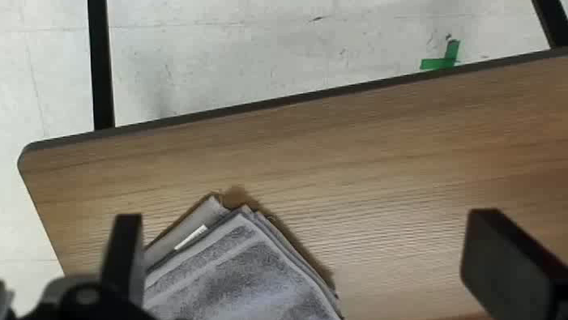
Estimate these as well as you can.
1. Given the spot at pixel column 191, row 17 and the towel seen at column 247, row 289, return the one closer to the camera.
towel seen at column 247, row 289
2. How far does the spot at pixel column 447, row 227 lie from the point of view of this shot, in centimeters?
56.9
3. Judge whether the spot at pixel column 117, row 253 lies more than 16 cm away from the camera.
no
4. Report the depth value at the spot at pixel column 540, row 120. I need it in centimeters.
51.4
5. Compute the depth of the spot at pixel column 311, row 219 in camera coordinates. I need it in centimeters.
54.9
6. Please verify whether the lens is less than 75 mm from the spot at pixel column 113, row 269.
no
